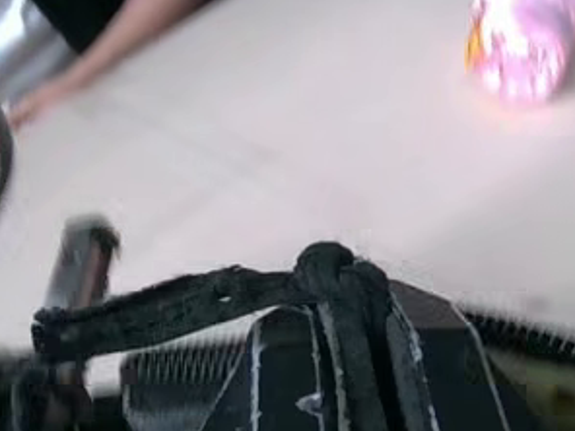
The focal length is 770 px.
(1) what depth is the spot at pixel (420, 305) at
Use metres. Number only.
Solution: 0.085
(2) Out of the spot at pixel (59, 331) and the spot at pixel (337, 183), which one is the farther away?
Solution: spot at pixel (337, 183)
(3) Can you tell how far the spot at pixel (280, 406) is from the camera in metres? Number only.
Solution: 0.068
(4) Is the spot at pixel (387, 406) or is the spot at pixel (175, 113) the farther one from the camera?
Solution: spot at pixel (175, 113)
(5) Give me the depth of the spot at pixel (298, 226). Use metres. Number only.
Solution: 0.414
